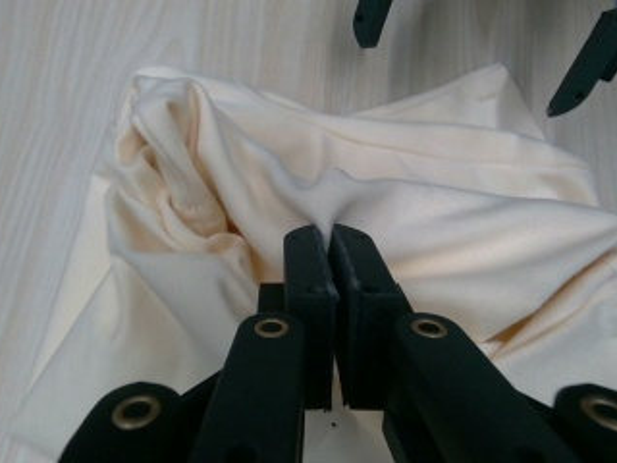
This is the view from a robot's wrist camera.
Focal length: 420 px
How much further from the camera does point (166, 91) appear to be than point (349, 311)? Reply in plain English.
Answer:
In this image, point (166, 91) is behind point (349, 311) by roughly 9.8 cm.
What is the depth value of point (153, 26)? Reply in plain English.
Answer:
From the viewpoint of this photo, point (153, 26) is 24.2 cm away.
Need to know if point (211, 60) is further from the camera than point (147, 174). True or false?
Answer:
true
Compute the depth of point (596, 188) in camera coordinates. Reply in plain English.
Answer:
Point (596, 188) has a depth from the camera of 20.0 cm.
Report the depth value at point (365, 217). Reply in plain English.
Answer:
Along the camera's viewing axis, point (365, 217) is 15.2 cm out.
Based on this photo, what's the distance between point (211, 60) and point (153, 26)? Reply in plain English.
Answer:
Measured point to point, point (211, 60) and point (153, 26) are 4.8 cm apart.
